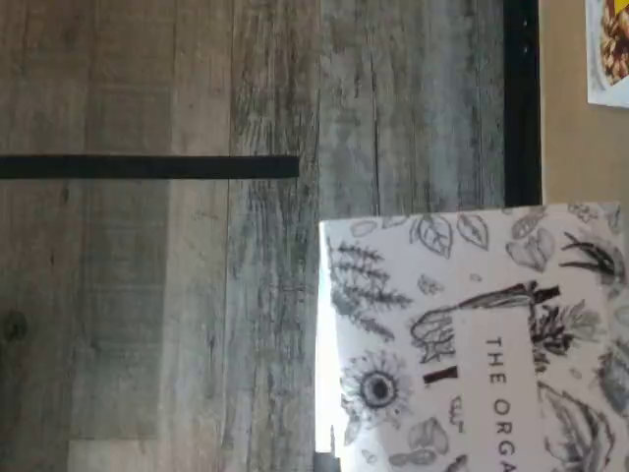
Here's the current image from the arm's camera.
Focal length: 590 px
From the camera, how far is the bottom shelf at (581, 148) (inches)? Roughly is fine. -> 16 in
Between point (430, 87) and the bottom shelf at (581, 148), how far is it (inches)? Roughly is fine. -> 5 in
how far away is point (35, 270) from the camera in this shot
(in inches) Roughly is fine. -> 18 in
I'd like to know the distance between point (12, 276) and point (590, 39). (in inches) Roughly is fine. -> 18 in
